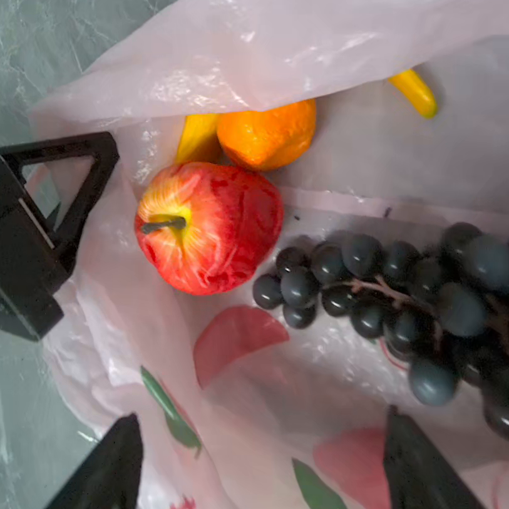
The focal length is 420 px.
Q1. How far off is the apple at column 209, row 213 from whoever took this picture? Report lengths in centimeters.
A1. 18.7 centimeters.

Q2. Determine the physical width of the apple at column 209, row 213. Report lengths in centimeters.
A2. 6.8 centimeters.

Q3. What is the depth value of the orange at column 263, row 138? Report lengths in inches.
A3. 8.0 inches.

